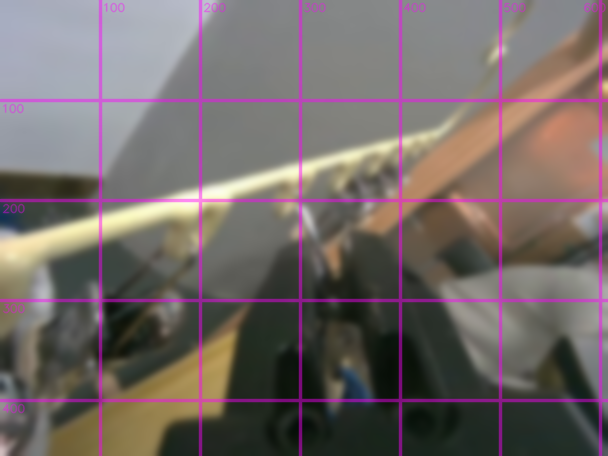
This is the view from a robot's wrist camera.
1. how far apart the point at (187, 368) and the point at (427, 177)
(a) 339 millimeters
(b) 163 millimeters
(a) 339 millimeters
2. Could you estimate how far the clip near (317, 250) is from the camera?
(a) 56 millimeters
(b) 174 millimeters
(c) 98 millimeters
(c) 98 millimeters
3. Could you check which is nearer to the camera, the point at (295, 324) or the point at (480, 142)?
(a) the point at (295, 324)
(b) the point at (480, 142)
(a) the point at (295, 324)
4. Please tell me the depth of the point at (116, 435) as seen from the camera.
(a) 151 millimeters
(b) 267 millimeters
(b) 267 millimeters
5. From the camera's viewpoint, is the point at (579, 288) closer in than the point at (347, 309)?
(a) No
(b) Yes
(a) No
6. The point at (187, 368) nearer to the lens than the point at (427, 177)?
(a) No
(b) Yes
(b) Yes
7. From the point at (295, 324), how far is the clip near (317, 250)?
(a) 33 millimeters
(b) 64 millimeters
(a) 33 millimeters
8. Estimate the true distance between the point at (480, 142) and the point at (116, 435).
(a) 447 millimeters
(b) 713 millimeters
(a) 447 millimeters
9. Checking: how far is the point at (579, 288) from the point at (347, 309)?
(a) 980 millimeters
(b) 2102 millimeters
(a) 980 millimeters
